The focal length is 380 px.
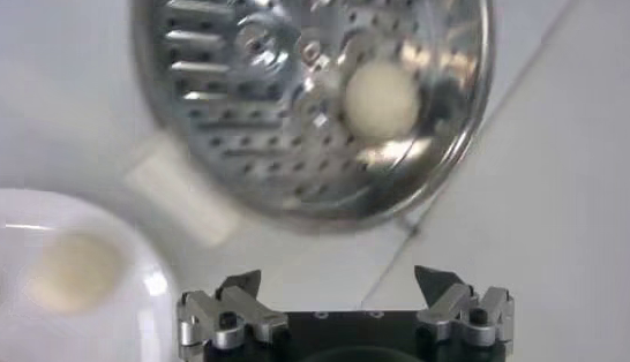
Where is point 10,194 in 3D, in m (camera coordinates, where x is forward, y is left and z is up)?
(0.365, 0.290, -0.013)

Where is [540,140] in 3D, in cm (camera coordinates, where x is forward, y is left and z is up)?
(55.3, -33.4, 6.0)

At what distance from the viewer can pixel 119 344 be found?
1.431 feet

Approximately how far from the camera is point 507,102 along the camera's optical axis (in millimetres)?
643

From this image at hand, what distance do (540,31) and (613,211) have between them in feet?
1.250

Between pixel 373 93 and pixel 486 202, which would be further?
pixel 486 202

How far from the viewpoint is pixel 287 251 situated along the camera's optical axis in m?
0.516

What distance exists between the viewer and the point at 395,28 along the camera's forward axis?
37.1cm

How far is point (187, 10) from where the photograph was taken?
0.296 meters

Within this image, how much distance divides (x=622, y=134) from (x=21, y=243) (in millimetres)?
699

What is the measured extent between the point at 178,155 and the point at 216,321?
0.461 feet

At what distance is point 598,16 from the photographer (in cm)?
63.1

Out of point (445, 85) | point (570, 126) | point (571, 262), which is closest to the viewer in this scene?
point (445, 85)

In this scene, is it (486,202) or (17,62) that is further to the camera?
(486,202)

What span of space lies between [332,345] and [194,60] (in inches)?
9.68

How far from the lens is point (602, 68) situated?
0.556 metres

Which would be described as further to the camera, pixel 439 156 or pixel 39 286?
pixel 39 286

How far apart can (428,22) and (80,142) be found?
37.9cm

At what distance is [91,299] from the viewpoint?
0.421 meters

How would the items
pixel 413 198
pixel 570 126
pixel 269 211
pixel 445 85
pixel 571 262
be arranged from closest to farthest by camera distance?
pixel 269 211, pixel 413 198, pixel 445 85, pixel 571 262, pixel 570 126

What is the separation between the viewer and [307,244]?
0.527 metres

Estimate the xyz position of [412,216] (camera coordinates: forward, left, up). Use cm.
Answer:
(59.6, -15.4, -5.6)

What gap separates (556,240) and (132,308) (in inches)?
19.65
